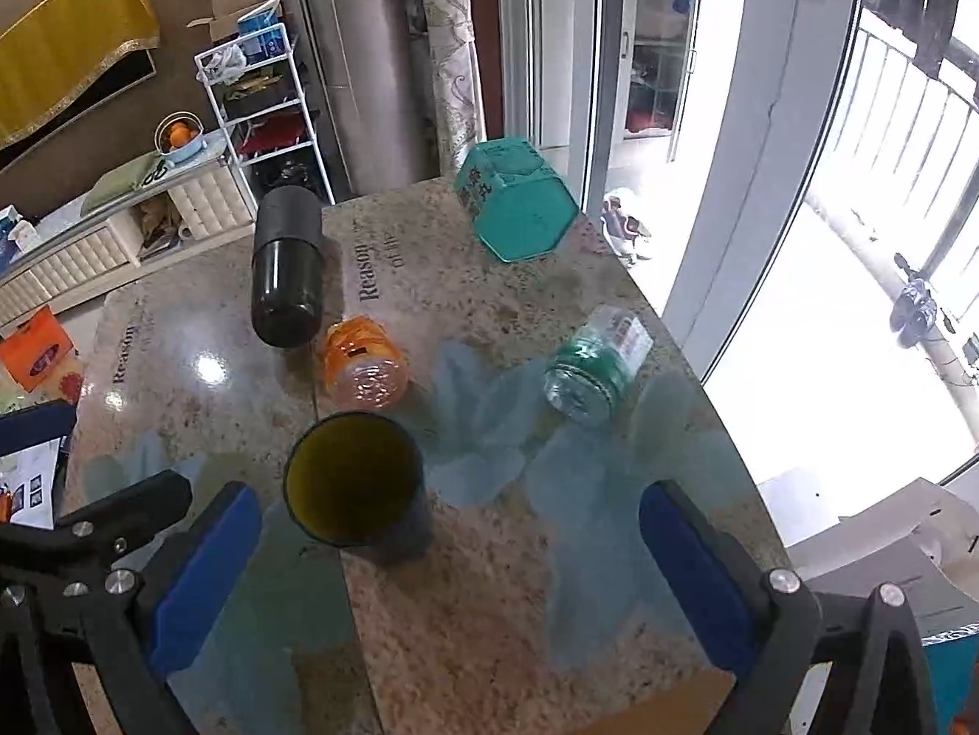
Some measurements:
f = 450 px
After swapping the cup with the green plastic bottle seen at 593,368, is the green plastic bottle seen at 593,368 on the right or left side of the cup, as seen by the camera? left
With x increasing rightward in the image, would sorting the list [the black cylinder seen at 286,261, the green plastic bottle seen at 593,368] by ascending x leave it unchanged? yes
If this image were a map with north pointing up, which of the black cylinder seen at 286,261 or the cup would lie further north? the black cylinder
